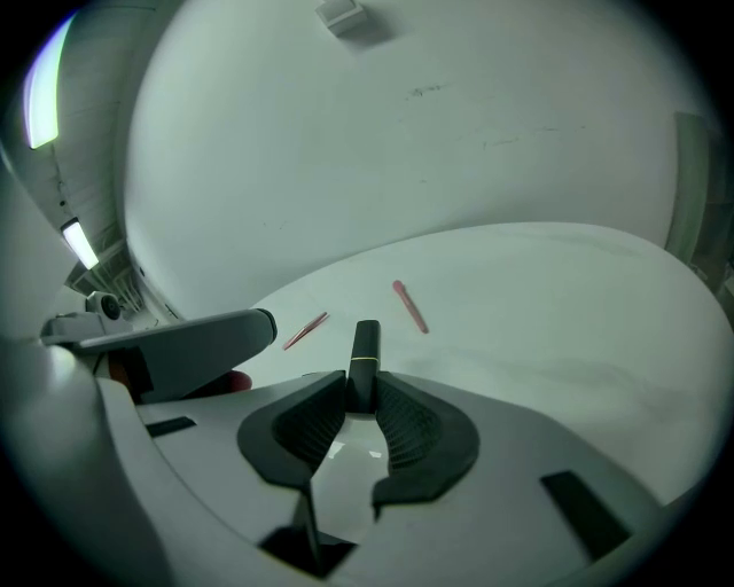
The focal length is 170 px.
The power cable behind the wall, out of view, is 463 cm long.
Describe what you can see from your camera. A wide fisheye view shows a pale tabletop against a plain, light wall with a few scuff marks. Two slim pinkish items lie on the table, and a black cylindrical object with a thin gold band is at the tips of the gripper's dark jaws. Bright ceiling lights are visible off to the left.
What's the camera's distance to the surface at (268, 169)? 42 cm
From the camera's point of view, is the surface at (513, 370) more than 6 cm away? yes
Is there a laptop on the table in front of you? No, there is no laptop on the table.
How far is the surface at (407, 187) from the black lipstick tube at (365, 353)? 40 cm
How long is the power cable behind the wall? The power cable behind the wall is 463 cm long.
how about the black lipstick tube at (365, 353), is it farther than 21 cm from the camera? no
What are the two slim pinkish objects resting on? A white table
